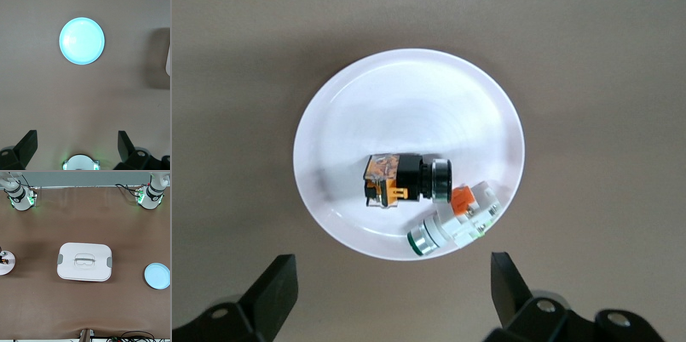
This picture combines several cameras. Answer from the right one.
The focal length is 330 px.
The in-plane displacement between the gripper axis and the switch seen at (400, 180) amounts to 0.0 inches right and 0.7 inches up.
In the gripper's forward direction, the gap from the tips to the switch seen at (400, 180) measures 3.4 inches.
